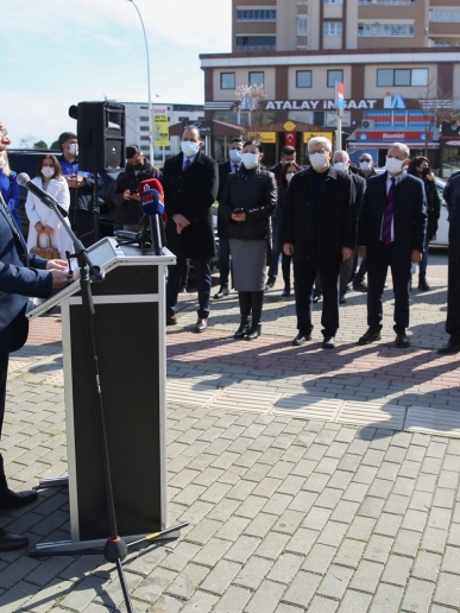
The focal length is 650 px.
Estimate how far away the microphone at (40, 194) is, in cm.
263.3
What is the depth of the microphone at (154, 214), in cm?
299.4
